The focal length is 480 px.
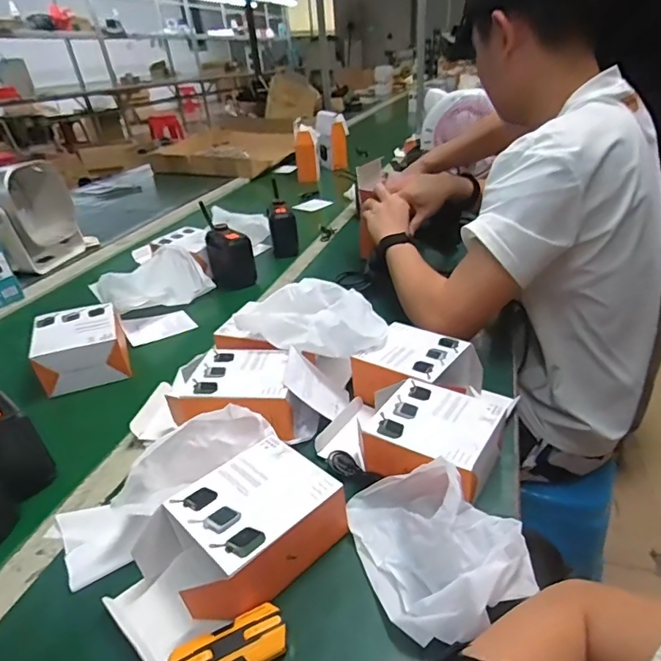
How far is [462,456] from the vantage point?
15.64 inches

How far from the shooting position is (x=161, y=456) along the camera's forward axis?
438mm

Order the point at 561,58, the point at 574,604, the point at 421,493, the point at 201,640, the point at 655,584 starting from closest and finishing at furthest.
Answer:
the point at 574,604 < the point at 201,640 < the point at 421,493 < the point at 561,58 < the point at 655,584

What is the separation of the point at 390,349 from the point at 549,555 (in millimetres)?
570

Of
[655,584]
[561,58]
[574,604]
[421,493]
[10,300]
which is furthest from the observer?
[655,584]

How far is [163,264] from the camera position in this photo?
87.8 cm

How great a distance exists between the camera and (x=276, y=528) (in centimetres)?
35.7

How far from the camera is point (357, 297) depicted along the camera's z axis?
628mm

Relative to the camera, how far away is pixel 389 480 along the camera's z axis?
1.360 feet

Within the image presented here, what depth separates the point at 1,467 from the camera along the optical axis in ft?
1.575

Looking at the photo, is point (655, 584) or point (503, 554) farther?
point (655, 584)

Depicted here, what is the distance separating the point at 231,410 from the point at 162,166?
1.534 meters

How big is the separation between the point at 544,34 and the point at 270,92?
6.426 ft

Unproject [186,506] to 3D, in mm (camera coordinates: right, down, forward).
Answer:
(-112, 141, 384)

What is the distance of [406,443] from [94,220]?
111.3 cm

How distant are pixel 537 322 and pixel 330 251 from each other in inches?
19.12

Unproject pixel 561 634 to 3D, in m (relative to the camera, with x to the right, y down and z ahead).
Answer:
(0.149, 0.196, 0.274)

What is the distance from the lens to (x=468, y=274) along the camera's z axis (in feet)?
2.173

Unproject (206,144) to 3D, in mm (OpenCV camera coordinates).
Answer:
(-497, -756, 2176)

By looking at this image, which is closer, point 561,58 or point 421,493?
point 421,493

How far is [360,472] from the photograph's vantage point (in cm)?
46.6

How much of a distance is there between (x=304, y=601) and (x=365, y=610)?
0.050 m
